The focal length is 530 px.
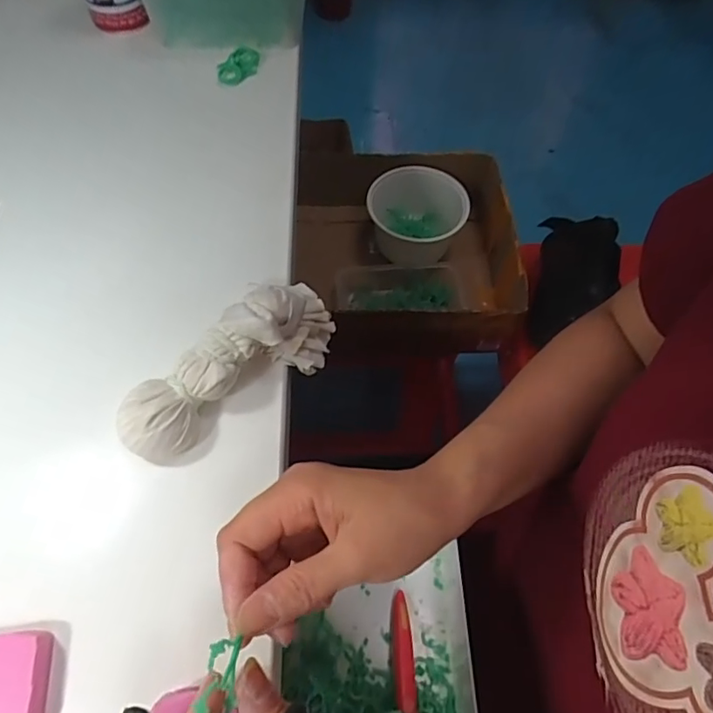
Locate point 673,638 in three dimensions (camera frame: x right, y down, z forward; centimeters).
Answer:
(12.4, 11.0, 20.7)

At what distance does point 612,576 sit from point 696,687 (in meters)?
0.052

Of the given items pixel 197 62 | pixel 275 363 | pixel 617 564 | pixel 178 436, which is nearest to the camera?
pixel 617 564

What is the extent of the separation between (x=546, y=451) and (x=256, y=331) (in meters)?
0.191

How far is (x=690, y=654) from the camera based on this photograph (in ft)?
0.656

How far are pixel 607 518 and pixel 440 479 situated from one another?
3.15 inches

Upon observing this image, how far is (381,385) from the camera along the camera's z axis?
98.9cm

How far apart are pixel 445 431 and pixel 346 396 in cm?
21.0

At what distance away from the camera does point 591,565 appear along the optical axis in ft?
0.848

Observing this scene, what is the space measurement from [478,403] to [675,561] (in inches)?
33.20

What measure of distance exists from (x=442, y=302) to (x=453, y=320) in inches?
4.01

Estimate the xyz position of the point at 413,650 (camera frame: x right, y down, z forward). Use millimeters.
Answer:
(43, 222, 400)

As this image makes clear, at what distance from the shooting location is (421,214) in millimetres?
796

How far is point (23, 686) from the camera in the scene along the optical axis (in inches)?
10.81

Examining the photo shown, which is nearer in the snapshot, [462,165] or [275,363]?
[275,363]

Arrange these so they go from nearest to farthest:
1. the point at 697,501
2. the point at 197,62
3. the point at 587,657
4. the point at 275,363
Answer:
1. the point at 697,501
2. the point at 587,657
3. the point at 275,363
4. the point at 197,62

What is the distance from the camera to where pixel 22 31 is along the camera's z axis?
1.979ft

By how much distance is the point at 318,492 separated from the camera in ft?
0.792

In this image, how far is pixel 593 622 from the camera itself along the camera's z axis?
25.5cm

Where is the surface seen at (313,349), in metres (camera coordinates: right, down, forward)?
(-0.032, -0.005, 0.391)

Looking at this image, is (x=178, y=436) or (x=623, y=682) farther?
(x=178, y=436)

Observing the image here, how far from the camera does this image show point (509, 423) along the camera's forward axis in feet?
0.972

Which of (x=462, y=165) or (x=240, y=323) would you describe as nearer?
(x=240, y=323)
